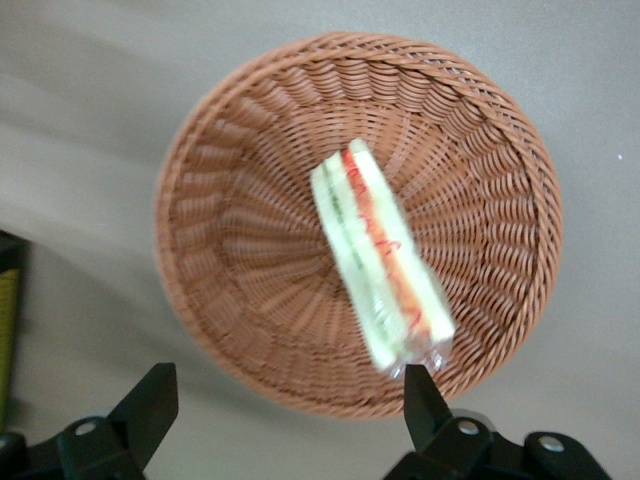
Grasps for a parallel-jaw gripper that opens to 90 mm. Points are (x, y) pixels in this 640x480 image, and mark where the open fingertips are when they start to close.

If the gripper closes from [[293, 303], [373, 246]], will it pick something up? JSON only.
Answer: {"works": false, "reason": "finger_hits_object"}

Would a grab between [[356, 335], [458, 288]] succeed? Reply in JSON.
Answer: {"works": true}

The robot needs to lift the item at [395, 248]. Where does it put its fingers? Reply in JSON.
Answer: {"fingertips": [[354, 332], [446, 275]]}

